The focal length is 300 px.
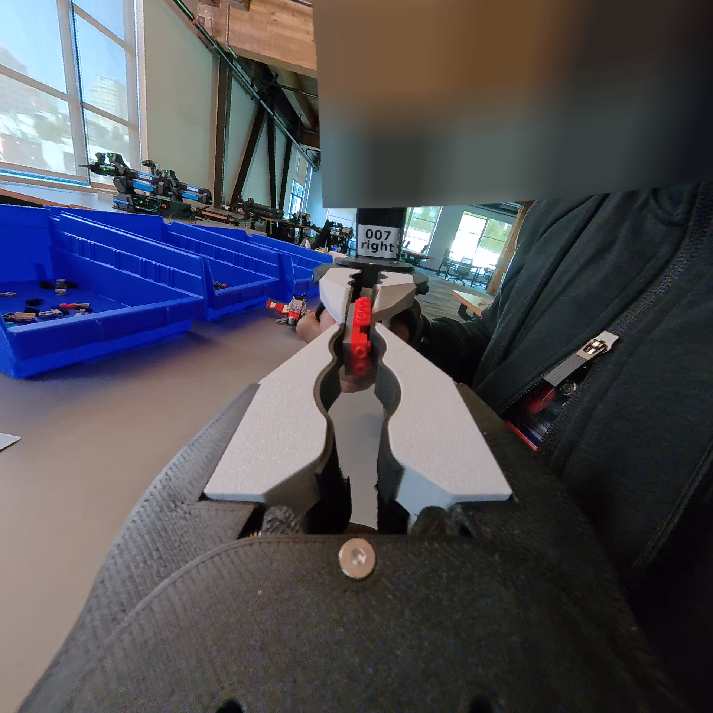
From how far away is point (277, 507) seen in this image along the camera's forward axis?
0.06 meters

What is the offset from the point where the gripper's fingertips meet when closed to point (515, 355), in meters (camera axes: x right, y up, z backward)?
(0.118, -0.015, -0.070)

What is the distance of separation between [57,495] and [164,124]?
5.20 meters

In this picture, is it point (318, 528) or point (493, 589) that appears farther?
point (318, 528)

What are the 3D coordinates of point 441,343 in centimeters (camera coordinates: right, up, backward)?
(9.7, 1.5, -34.2)

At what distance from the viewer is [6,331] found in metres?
0.23

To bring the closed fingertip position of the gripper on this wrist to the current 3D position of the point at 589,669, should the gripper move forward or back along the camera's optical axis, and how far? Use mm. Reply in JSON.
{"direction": "back", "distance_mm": 113}

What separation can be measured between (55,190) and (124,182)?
720mm

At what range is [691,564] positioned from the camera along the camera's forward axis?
109 millimetres

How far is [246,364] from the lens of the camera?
0.38m

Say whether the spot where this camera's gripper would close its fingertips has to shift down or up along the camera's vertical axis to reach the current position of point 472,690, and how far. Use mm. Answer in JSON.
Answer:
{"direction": "down", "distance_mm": 59}

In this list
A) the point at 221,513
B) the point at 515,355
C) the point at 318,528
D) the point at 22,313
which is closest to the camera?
the point at 221,513

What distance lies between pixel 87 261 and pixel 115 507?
1.402 ft

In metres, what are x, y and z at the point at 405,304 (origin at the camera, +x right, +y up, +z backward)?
(0.032, 0.034, -0.195)

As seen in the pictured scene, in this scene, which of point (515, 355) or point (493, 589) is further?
point (515, 355)

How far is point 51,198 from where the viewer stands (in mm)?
1782

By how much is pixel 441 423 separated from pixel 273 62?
584.5 centimetres

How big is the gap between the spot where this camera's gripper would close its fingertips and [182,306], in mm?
317

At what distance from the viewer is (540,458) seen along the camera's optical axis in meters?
0.07

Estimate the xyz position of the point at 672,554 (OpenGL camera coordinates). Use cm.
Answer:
(12.0, -7.5, -11.4)

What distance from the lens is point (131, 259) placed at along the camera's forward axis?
16.57 inches

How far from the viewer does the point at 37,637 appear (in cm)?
12.9

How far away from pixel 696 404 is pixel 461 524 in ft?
0.42

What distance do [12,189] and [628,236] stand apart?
279.9cm

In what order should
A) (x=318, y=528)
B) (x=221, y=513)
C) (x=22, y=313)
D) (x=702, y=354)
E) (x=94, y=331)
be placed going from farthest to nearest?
(x=22, y=313), (x=94, y=331), (x=318, y=528), (x=702, y=354), (x=221, y=513)

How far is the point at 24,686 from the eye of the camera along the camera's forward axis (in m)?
0.12

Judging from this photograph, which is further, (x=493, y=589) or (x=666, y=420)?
(x=666, y=420)
